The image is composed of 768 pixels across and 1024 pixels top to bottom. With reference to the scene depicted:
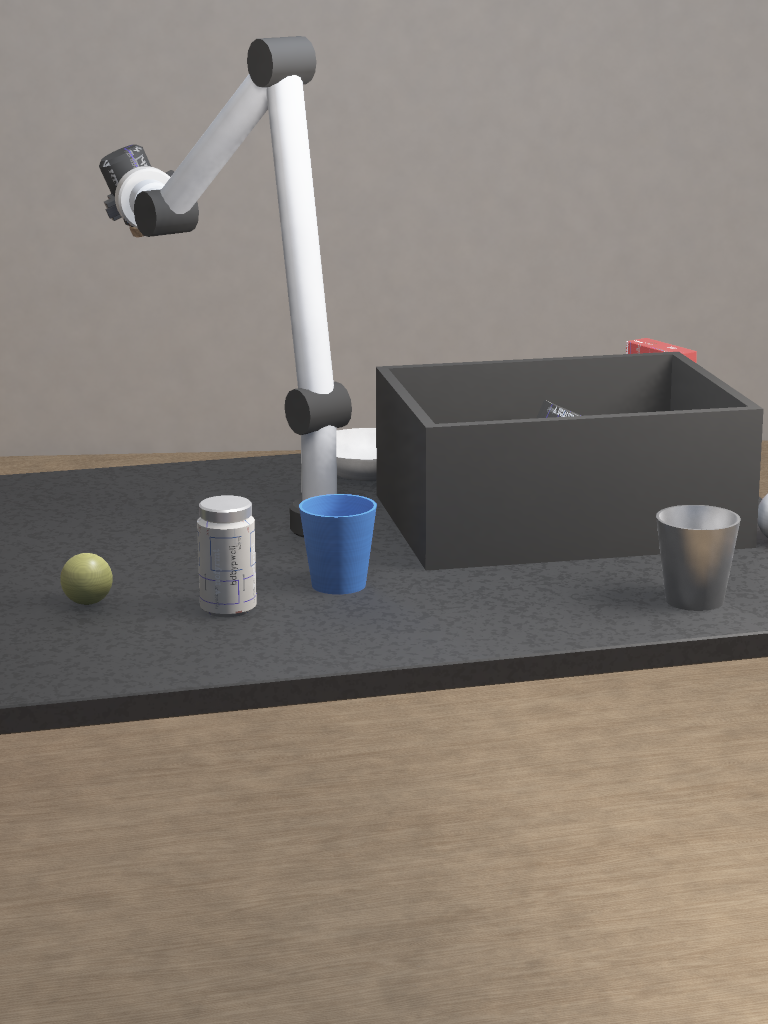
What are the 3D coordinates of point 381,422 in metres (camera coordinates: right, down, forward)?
(-0.003, -0.112, 2.566)

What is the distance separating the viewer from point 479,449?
2320 millimetres

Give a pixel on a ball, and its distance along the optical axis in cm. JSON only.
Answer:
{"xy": [86, 578], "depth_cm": 221.5}

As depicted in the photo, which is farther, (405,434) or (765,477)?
(765,477)

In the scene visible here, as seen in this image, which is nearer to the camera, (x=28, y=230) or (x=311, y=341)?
(x=311, y=341)

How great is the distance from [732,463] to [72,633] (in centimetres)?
79.0

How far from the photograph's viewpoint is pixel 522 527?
2358 mm

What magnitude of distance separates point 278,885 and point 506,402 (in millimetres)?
1001

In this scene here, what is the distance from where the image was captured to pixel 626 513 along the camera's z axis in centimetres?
237.8

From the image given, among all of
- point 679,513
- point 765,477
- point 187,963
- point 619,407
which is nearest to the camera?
point 679,513

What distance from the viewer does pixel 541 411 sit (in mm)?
2559

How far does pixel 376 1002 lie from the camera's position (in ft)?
9.479

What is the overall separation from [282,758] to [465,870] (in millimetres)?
533

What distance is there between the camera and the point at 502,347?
219.17 inches

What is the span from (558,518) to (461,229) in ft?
10.470

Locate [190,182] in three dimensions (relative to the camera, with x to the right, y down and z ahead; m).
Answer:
(-0.233, -0.396, 2.463)

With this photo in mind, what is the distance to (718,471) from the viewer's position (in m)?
2.385

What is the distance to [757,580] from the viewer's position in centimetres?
231.4
